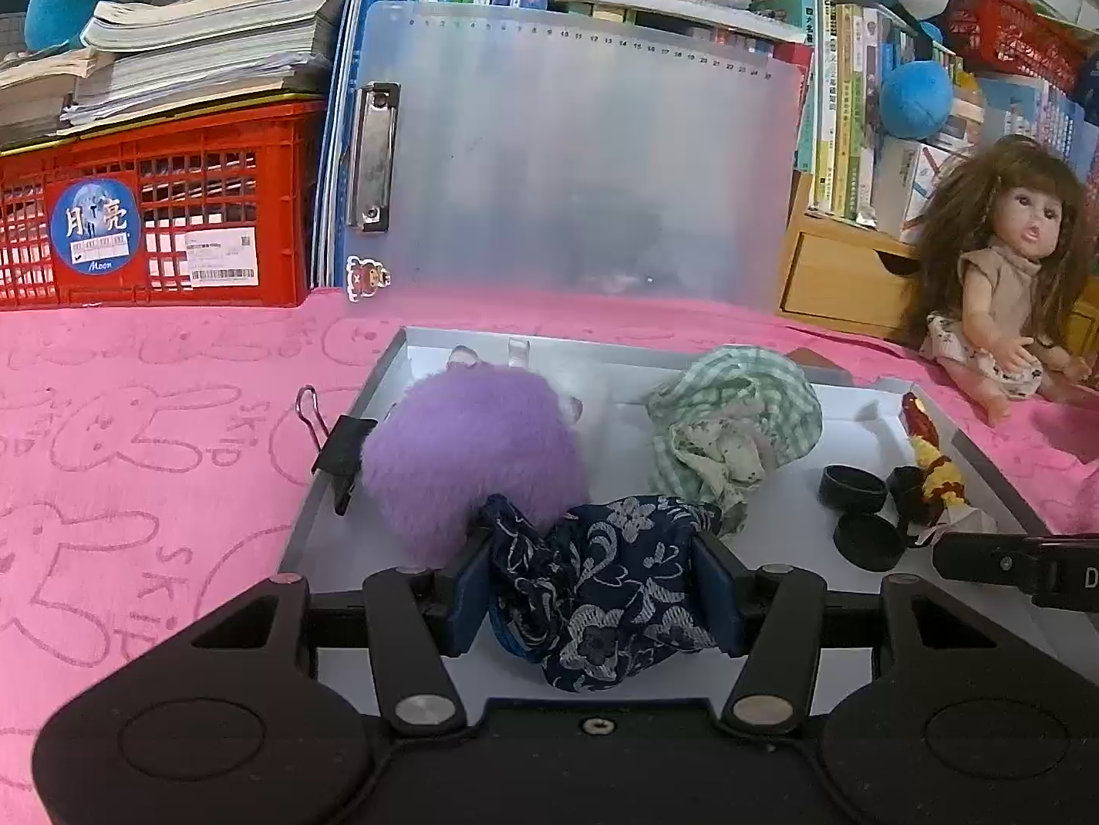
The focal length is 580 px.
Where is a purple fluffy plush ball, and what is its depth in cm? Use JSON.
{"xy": [477, 431], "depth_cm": 17.8}
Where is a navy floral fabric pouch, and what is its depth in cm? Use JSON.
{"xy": [593, 601], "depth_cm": 12.9}
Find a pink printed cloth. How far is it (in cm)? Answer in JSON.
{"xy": [147, 455], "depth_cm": 20.6}
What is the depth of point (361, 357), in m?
0.31
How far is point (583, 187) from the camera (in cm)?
39.1
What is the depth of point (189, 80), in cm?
25.7
